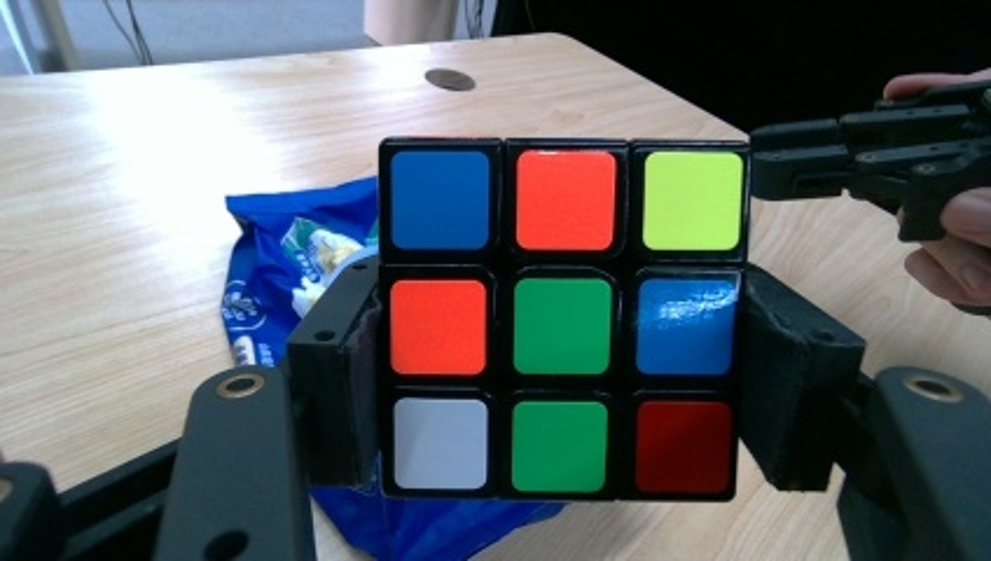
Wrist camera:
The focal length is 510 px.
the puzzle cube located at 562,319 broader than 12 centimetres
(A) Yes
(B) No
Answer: (B)
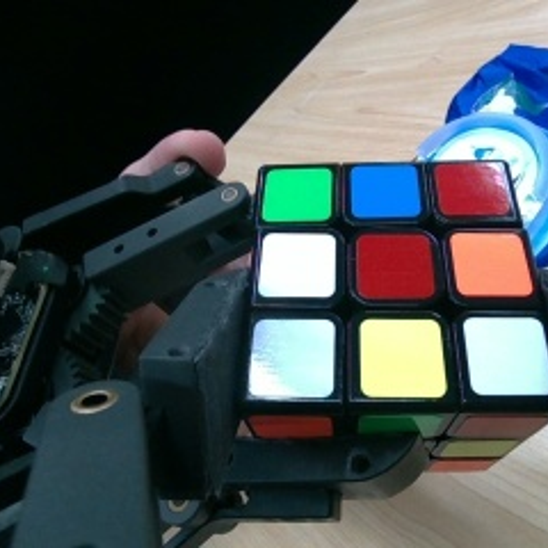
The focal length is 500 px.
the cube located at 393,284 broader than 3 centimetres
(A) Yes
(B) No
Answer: (A)
